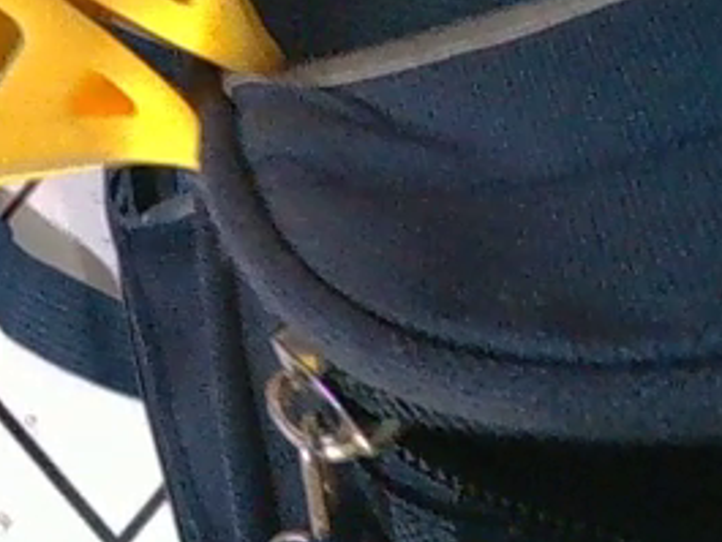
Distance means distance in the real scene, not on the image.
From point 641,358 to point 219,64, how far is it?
0.173 feet

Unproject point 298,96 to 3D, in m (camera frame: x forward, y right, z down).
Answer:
(0.103, -0.006, -0.017)

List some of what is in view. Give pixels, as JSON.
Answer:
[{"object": "metal ring", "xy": [309, 415]}]

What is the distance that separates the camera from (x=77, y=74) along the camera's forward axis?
0.325ft

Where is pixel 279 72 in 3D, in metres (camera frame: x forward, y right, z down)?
(0.109, -0.008, -0.020)

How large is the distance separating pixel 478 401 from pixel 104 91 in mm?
50

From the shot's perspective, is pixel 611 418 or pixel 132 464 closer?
pixel 611 418

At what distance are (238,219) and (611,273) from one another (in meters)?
0.03

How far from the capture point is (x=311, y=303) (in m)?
0.09

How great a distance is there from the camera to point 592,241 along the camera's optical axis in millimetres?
83

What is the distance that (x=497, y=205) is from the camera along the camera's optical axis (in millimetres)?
89

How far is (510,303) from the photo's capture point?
80 millimetres

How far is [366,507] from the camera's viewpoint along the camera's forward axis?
10.3 cm

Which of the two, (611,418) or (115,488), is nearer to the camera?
(611,418)

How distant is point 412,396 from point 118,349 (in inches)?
8.72

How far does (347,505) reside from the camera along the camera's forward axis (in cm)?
10.1

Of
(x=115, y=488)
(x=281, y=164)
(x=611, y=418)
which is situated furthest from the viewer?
(x=115, y=488)

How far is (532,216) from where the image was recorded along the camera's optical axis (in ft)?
0.29
